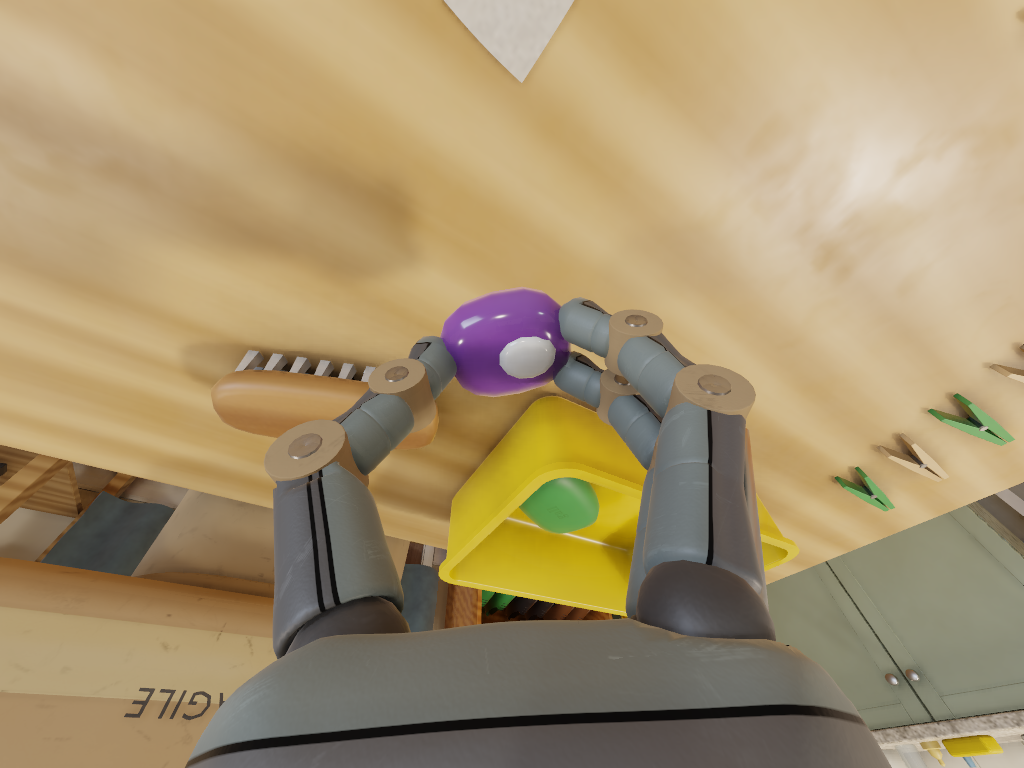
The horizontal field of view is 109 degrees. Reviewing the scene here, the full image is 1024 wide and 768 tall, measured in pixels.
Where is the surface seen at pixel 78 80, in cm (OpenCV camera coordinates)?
(-14.5, -10.2, 12.1)

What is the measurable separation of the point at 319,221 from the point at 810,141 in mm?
199

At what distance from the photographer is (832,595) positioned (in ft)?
4.28

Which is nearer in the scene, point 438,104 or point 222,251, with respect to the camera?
point 438,104

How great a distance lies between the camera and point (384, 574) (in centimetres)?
6.0

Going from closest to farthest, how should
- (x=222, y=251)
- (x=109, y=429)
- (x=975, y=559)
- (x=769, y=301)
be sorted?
(x=222, y=251) → (x=769, y=301) → (x=109, y=429) → (x=975, y=559)

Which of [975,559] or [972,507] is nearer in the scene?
[975,559]

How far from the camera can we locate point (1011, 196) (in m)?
0.16

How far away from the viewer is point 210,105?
127 mm

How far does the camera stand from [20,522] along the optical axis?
49.77 inches

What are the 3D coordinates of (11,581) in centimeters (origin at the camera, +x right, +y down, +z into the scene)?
(-27.4, 10.8, 19.8)

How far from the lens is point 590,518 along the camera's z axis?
263 millimetres

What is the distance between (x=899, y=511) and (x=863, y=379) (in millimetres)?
212

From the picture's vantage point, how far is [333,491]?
0.07m

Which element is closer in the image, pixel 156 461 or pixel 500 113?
pixel 500 113

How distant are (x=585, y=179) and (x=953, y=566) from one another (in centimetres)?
174.0

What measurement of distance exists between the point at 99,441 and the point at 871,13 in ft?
1.41

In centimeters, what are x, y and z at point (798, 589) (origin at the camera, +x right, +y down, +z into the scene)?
(110.4, 79.2, 139.6)

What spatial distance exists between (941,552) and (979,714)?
0.40 metres

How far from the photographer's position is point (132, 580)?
0.754 feet

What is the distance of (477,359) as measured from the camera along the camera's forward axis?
11.0cm

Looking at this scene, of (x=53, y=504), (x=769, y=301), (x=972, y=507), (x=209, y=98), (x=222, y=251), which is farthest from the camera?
(x=53, y=504)

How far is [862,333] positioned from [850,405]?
2.47 inches
